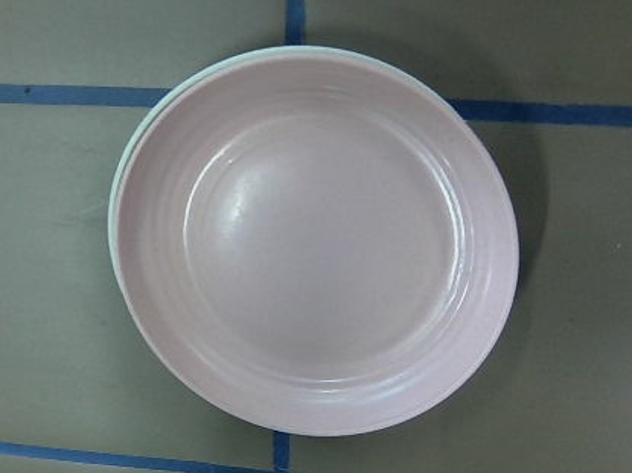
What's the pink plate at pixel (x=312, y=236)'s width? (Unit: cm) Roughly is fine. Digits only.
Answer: 20
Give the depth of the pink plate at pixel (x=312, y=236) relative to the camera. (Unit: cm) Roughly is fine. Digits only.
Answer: 38
